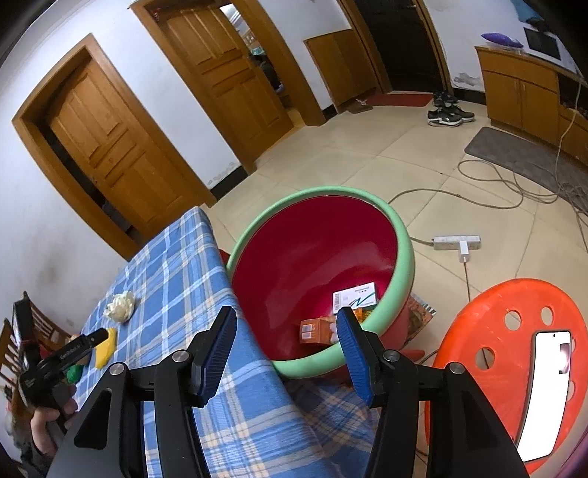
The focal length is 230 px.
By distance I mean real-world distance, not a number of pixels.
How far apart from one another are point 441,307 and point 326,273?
1.493ft

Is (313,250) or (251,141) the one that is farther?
(251,141)

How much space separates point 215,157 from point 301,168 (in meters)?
0.738

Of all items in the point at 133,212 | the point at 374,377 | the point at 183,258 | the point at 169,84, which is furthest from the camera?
the point at 133,212

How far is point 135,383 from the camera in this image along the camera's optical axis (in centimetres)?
5.6

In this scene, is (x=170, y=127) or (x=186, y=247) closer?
(x=186, y=247)

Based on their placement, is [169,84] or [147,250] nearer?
[147,250]

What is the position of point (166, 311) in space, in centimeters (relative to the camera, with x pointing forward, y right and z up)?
(27.9, -18.1, -10.2)

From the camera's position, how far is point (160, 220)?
201.1 cm

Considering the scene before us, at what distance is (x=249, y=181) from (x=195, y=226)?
155.3cm

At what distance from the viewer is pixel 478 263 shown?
0.606 metres

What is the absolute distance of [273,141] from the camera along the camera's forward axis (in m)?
2.307

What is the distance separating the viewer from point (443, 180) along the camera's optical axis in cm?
93.1

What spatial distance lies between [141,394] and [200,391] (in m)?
0.025

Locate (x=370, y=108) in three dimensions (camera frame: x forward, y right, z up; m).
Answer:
(1.927, 0.758, 1.296)

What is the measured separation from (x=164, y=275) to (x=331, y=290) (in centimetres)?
32.4

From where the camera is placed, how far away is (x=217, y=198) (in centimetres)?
191.8

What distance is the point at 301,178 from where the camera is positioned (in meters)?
1.519

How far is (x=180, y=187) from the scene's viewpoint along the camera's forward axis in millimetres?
1892

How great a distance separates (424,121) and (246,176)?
62.03 inches

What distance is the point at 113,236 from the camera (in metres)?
1.538

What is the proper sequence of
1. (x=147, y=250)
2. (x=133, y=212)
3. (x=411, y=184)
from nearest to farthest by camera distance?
(x=147, y=250), (x=411, y=184), (x=133, y=212)

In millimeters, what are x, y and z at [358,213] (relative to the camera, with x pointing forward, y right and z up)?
(302, 87, 35)
